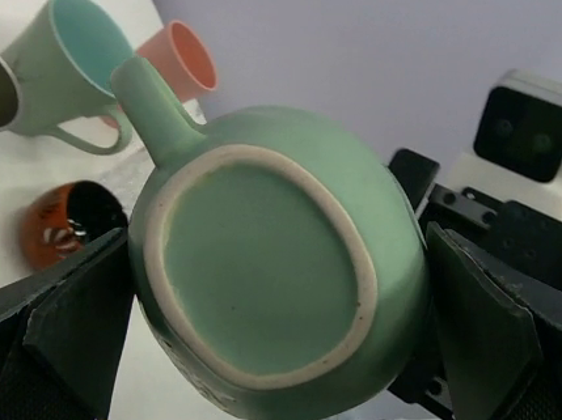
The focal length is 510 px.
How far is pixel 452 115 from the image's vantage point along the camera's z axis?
76.2cm

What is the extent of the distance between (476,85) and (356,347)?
72.0 cm

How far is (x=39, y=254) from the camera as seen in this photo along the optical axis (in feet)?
1.356

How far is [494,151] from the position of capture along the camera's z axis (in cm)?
23.9

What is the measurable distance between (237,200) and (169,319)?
0.031 m

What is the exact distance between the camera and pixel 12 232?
0.423 m

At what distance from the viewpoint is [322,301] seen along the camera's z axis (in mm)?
116

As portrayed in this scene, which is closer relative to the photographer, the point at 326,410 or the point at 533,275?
the point at 326,410

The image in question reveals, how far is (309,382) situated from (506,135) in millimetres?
168

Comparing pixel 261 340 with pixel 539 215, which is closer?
pixel 261 340

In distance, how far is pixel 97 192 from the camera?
45.0 cm

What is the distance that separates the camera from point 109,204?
456 millimetres

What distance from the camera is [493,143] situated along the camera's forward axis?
0.237m

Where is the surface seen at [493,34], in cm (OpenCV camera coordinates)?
(31.6, -26.0, 72.5)

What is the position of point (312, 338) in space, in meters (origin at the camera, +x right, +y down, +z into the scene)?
(0.007, 0.029, 0.117)

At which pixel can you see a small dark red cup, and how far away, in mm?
[70,224], 409 mm

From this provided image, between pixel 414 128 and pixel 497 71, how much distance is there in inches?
5.81

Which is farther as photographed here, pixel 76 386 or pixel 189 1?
pixel 189 1
